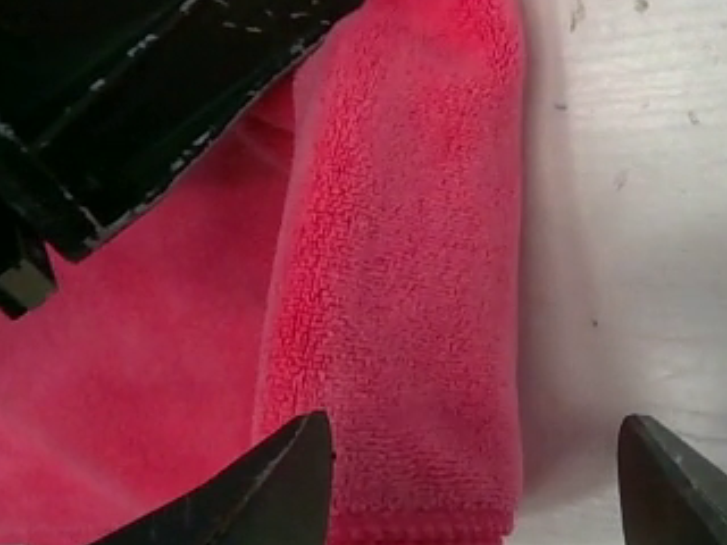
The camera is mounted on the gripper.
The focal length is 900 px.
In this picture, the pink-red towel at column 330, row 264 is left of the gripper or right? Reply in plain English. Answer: I'm going with left.
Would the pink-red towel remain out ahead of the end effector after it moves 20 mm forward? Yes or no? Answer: yes
